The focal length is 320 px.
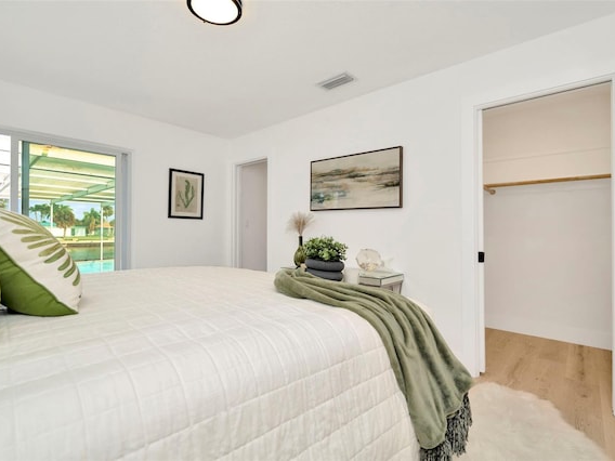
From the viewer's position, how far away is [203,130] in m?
4.47

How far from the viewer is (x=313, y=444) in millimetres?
885

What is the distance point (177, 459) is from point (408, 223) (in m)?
2.56

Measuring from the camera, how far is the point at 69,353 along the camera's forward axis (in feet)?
2.49

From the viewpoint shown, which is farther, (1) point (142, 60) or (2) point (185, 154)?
(2) point (185, 154)

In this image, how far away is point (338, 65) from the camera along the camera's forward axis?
2701 millimetres

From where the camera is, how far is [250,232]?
16.7 ft

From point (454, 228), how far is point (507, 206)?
5.06 feet

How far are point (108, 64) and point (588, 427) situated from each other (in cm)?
423

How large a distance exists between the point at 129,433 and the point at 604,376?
3235 millimetres

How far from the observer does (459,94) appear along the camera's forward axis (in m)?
2.61

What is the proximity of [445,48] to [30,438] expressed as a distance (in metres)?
2.96

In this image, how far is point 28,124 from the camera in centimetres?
322

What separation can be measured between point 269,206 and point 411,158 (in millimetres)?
2013

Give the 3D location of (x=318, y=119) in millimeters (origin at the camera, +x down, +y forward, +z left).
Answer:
(-1270, 3673, -134)

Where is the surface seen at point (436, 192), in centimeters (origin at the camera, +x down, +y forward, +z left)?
(-33, 271, -111)

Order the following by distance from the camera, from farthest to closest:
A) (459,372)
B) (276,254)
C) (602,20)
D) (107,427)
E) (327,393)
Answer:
(276,254), (602,20), (459,372), (327,393), (107,427)

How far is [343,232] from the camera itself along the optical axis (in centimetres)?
340

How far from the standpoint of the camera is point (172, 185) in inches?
168

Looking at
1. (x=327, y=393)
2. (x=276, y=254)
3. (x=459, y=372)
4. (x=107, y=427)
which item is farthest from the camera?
(x=276, y=254)

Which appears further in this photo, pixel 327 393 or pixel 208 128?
pixel 208 128

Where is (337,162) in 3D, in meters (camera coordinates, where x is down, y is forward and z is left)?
(-0.73, 3.44, -0.32)
